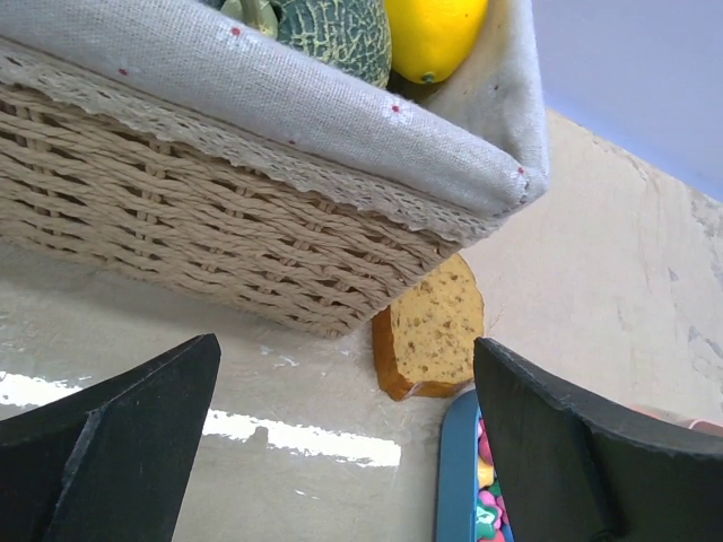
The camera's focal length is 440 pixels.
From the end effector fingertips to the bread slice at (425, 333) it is 156 mm.
